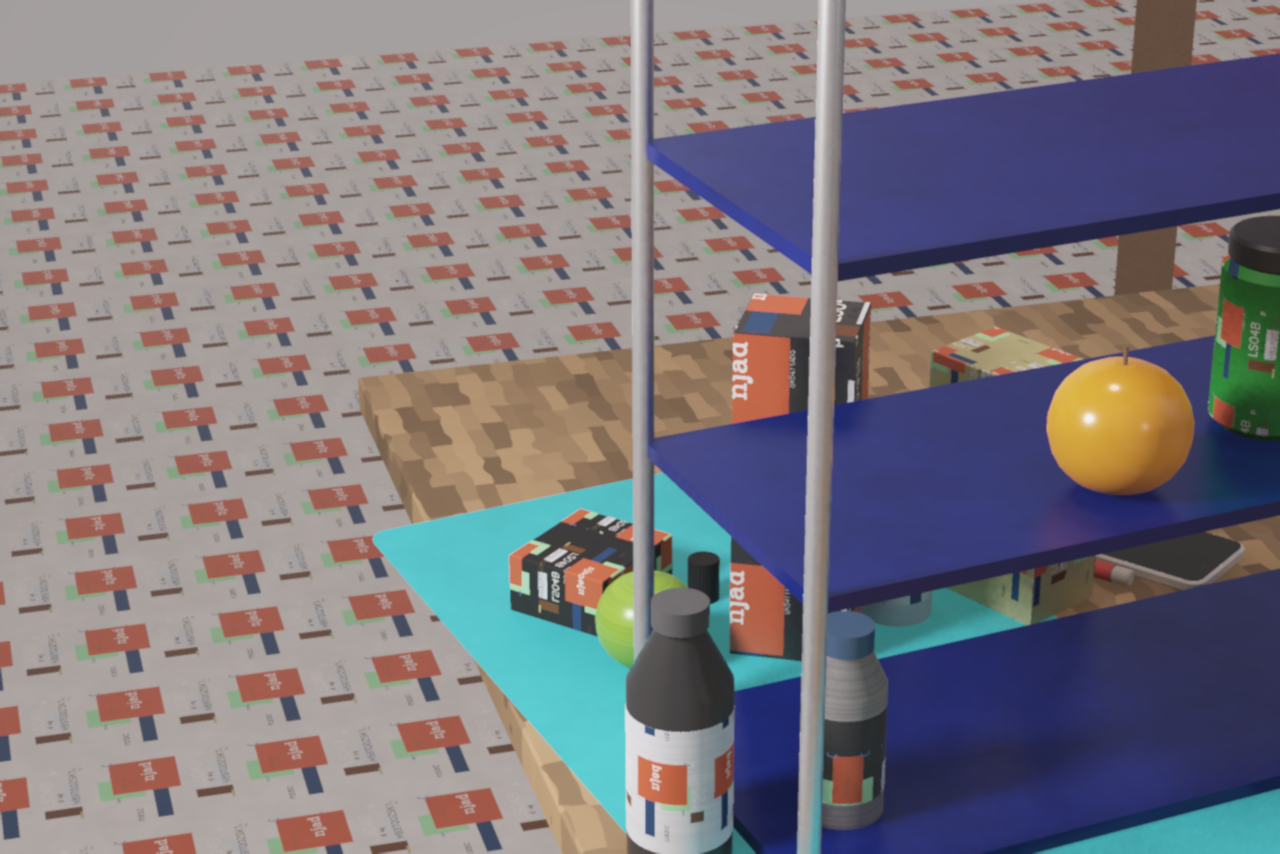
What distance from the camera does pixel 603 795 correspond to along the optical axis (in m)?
1.43

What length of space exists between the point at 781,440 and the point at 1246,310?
0.854 feet

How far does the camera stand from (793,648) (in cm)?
156.1

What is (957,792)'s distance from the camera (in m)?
1.41

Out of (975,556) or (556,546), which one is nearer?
(975,556)

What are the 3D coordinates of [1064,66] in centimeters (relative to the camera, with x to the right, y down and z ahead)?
(96.3, -81.8, 586.1)

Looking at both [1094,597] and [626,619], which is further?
[1094,597]

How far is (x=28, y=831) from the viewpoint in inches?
117.32

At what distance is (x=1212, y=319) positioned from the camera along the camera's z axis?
81.85 inches

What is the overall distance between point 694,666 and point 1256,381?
0.35 metres

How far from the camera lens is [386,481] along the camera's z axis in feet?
12.62

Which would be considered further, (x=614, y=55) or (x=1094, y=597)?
(x=614, y=55)

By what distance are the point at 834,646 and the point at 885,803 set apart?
4.40 inches

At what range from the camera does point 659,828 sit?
134.1 centimetres

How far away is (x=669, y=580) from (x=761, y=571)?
0.182 ft

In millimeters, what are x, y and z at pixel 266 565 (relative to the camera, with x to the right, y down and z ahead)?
(-520, 193, 3596)

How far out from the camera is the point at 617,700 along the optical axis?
1.52m
